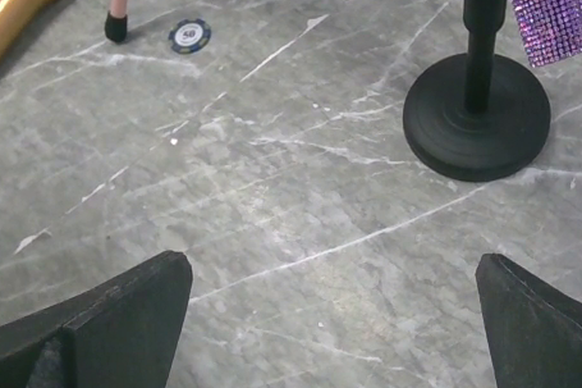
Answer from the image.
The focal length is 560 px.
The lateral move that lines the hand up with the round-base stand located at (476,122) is 9.6 centimeters right.
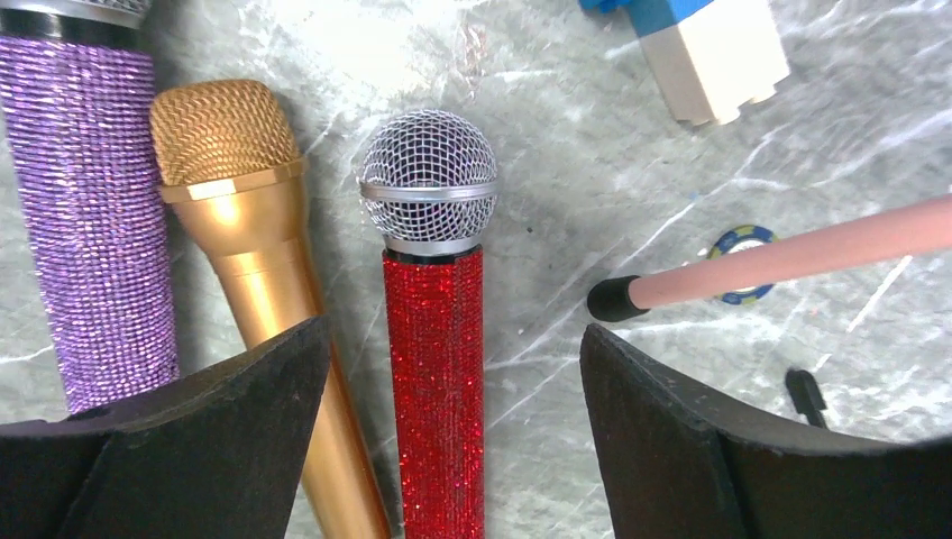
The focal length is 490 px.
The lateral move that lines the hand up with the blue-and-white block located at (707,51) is 8.9 centimeters right.
